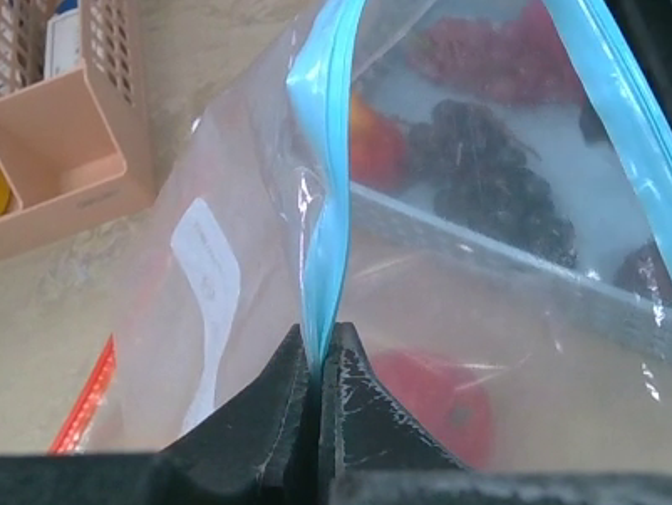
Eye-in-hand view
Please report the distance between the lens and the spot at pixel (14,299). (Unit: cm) approx. 48.7 cm
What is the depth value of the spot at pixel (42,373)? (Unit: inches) approx. 17.8 in
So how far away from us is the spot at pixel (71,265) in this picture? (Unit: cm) approx. 48.5 cm
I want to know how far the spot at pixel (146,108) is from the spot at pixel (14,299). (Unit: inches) approx. 7.1 in
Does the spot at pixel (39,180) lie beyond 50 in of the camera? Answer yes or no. no
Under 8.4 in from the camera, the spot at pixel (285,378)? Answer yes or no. yes
